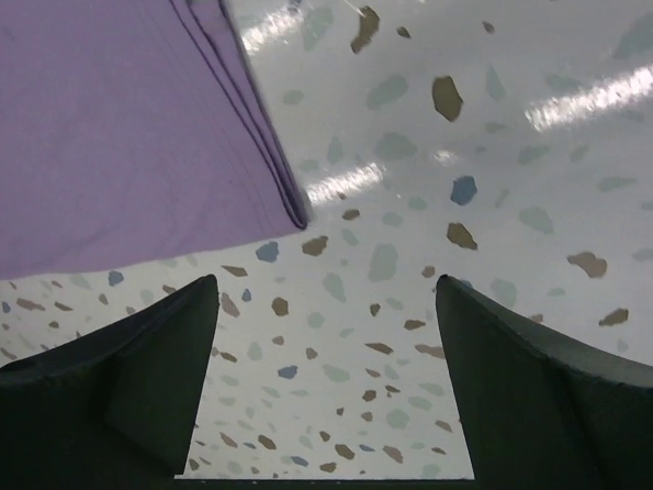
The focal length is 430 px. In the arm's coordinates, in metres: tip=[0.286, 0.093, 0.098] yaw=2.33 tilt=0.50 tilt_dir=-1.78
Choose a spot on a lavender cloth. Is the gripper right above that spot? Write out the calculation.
Lavender cloth: pixel (125, 148)
Spot straight below the gripper: (378, 195)
Error right in the image ≈ -0.155 m
Error up in the image ≈ 0.013 m
Image right, in the arm's axes = (cos(yaw), sin(yaw)) = (cos(2.33), sin(2.33)) = (-0.688, 0.725)
Image up, in the arm's axes = (-sin(yaw), cos(yaw)) = (-0.725, -0.688)
Move = error right × image right + error up × image up = -0.155 × (-0.688, 0.725) + 0.013 × (-0.725, -0.688) = (0.097, -0.121) m
New position = tip + move = (0.286, 0.093) + (0.097, -0.121) = (0.383, -0.028) m
Length of the move = √(0.097² + (-0.121)²) = 0.155 m
Lined up (within 0.02 m)? 0.155 ≥ 0.02, so no
